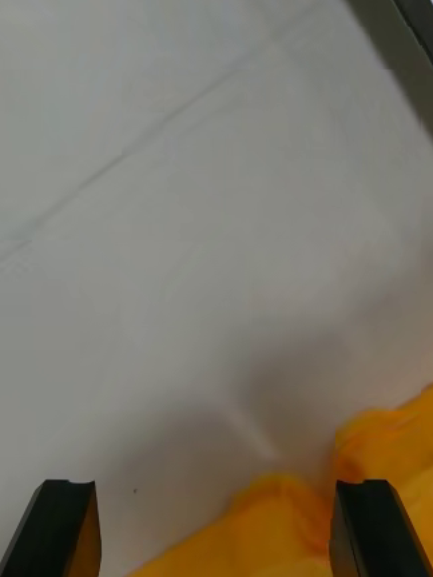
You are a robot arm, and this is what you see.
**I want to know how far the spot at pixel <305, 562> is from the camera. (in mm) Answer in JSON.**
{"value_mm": 228}

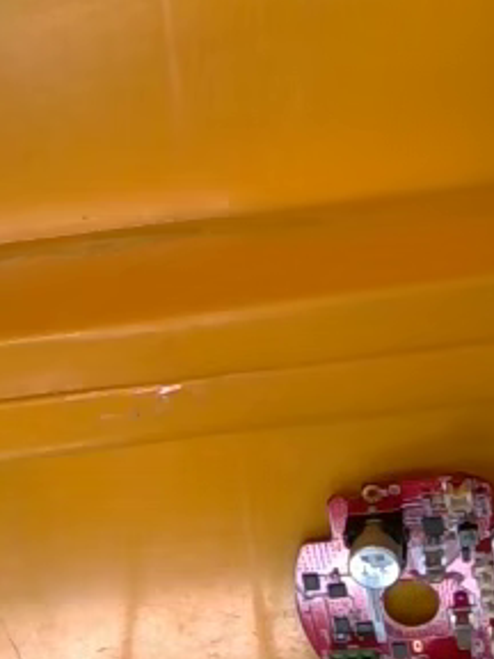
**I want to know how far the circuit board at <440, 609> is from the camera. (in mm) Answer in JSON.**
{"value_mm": 286}

